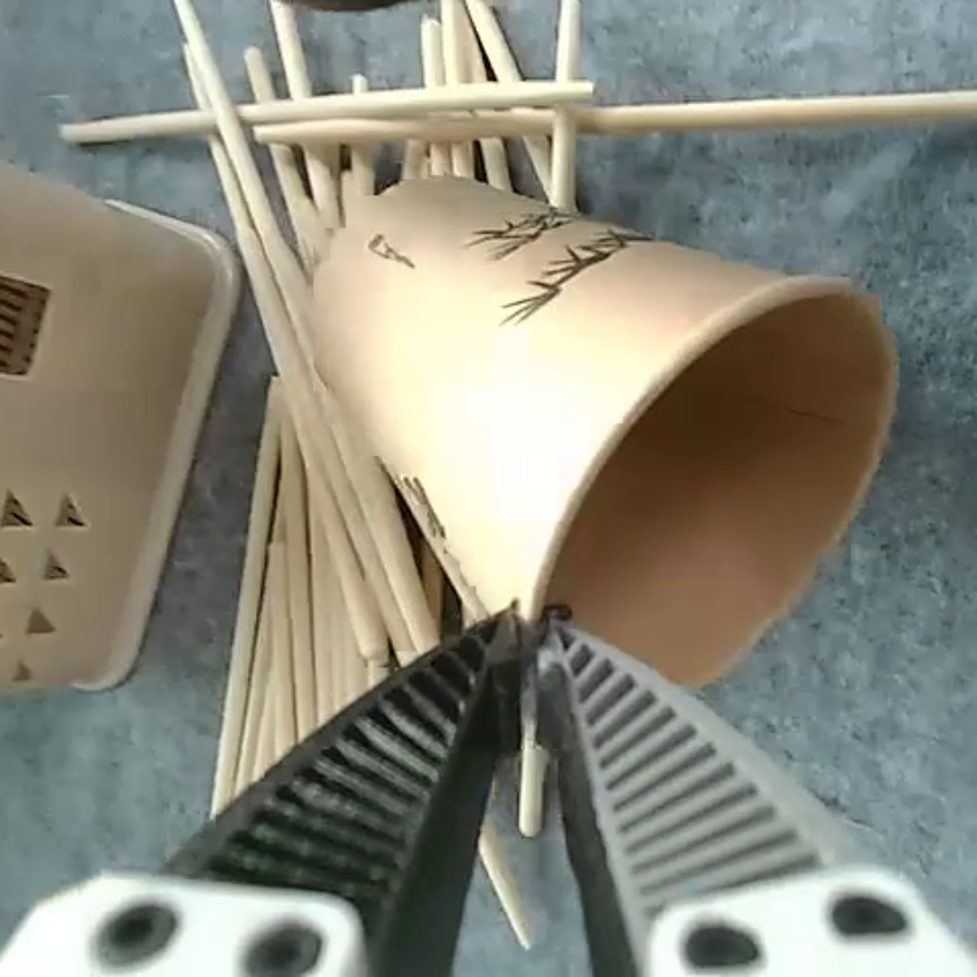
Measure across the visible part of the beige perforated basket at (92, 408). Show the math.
Actual size ≈ 13.7 cm
Edges: (73, 188), (73, 686)
Apparent size = 686 − 188 = 498 px
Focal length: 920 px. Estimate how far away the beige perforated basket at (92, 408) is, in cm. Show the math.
Distance = focal length × actual size / apparent size = 920 × 13.7 / 498 = 25.3 cm
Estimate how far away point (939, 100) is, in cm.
18.5
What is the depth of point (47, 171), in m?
0.299
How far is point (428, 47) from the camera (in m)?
0.231
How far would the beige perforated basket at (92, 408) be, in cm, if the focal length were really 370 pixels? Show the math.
Distance = focal length × actual size / apparent size = 370 × 13.7 / 498 = 10.2 cm
